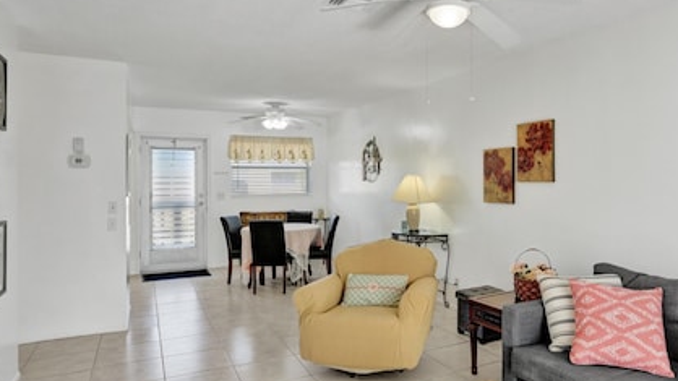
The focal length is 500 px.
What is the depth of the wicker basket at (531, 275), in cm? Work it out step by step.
Opposite edges: (533, 247), (533, 300)
Actual size: about 35.7 cm
Apparent size = 300 - 247 = 53 px
Distance = focal length * actual size / apparent size = 500 * 35.7 / 53 = 336.8 cm
